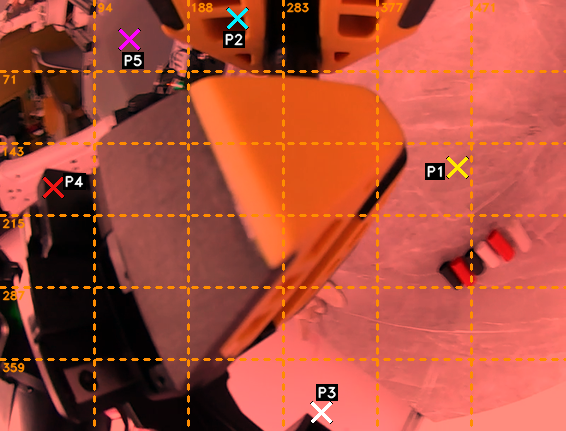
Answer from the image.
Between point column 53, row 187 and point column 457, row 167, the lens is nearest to point column 53, row 187.
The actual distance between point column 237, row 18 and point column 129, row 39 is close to 0.564 m.
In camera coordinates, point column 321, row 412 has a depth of 0.502 m.
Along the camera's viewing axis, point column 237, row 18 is 0.069 m out.
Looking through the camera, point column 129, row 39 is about 0.450 m away.
